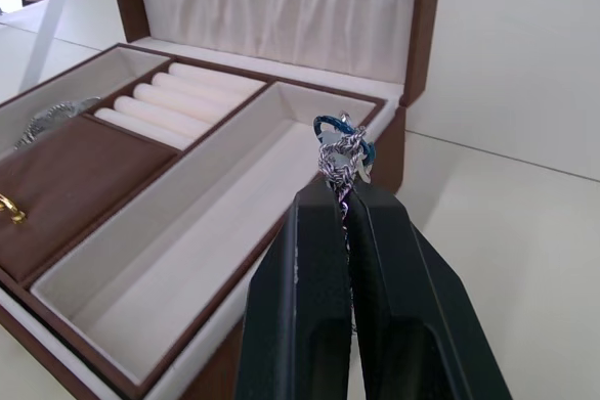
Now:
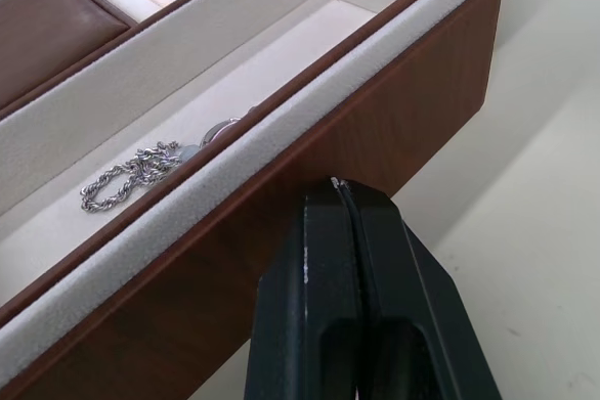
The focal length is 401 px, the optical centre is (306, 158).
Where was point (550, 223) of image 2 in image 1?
[459, 244]
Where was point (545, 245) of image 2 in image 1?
[459, 257]
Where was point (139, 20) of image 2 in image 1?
[181, 148]
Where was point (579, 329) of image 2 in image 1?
[488, 298]
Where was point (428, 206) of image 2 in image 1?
hidden
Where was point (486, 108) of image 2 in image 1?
[406, 184]
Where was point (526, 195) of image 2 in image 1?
[442, 231]
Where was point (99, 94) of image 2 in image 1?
[160, 200]
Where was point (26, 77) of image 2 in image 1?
[105, 193]
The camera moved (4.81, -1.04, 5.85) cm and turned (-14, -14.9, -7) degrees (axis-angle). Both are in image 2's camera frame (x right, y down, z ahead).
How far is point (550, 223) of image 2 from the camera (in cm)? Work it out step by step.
Match in image 1: (459, 244)
Lens distortion: small
Corrected for the turn = (459, 244) rotated by (14, 14.9, 7) degrees = (580, 176)
Parallax in y = 176 − 223 = -47 px
Pixels from centre = 176 − 158 = 18 px
Depth = (focal length × move down − pixels from centre × move ahead) / parallax = (401 × (-1.04) − 18 × 5.85) / (-47) = (-417.04 − 105.3) / (-47) = -522.34 / (-47) = 11.1 cm
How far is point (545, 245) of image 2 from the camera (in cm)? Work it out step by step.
Match in image 1: (459, 257)
Lens distortion: small
Corrected for the turn = (459, 257) rotated by (14, 14.9, 7) degrees = (577, 190)
Parallax in y = 190 − 245 = -55 px
Pixels from centre = 190 − 158 = 32 px
Depth = (focal length × move down − pixels from centre × move ahead) / parallax = (401 × (-1.04) − 32 × 5.85) / (-55) = (-417.04 − 187.2) / (-55) = -604.24 / (-55) = 11.0 cm
